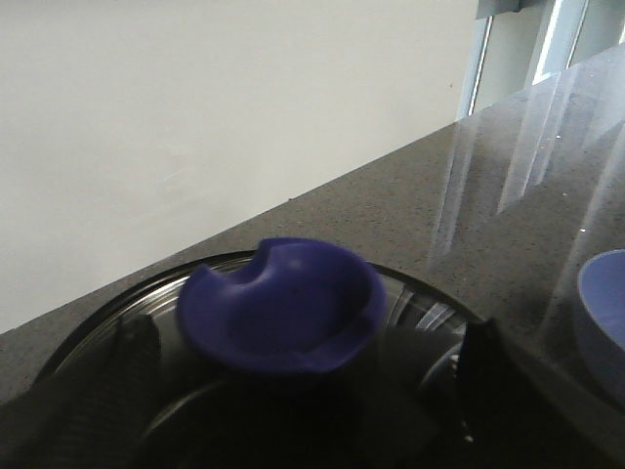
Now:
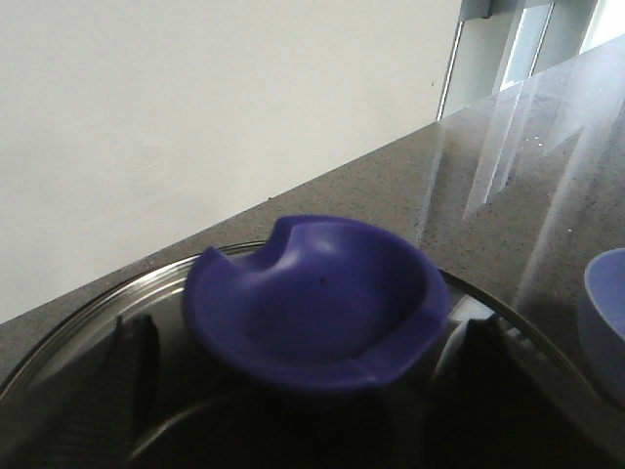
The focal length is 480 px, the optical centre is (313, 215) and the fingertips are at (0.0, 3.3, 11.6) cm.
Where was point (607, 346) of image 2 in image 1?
[594, 343]
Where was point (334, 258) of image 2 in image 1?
[305, 273]
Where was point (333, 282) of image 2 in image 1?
[303, 292]
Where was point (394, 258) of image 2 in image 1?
[350, 273]
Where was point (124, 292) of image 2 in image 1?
[147, 290]
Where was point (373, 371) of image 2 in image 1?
[313, 362]
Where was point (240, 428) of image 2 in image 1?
[239, 404]
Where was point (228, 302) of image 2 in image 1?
[213, 309]
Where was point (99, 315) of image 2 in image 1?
[124, 307]
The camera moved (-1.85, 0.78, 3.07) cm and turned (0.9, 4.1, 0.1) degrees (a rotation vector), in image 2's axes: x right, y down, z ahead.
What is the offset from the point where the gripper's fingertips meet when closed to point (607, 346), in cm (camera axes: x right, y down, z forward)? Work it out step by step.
Match in image 1: (594, 343)
Lens distortion: small
With the camera's turn undone = (594, 343) rotated by (-0.9, -4.1, -0.1) degrees = (551, 346)
Shift in x = 551 - 607 = -56 px
Pixels from centre = 551 - 313 = 238 px
Depth = (focal length · move right - pixels from centre · move ahead) / shift = (480 · (-1.85) - 238 · 3.07) / (-56) = (-888 - 730.66) / (-56) = -1618.66 / (-56) = 28.9 cm
Right of the camera ≈ 17.5 cm
Down from the camera ≈ 7.8 cm
Offset = (right, down, depth) - fingertips = (17.5, 7.8, 28.9) - (0.0, 3.3, 11.6) = (17.5, 4.5, 17.3) cm
If I closed now, would that point be between the fingertips? no
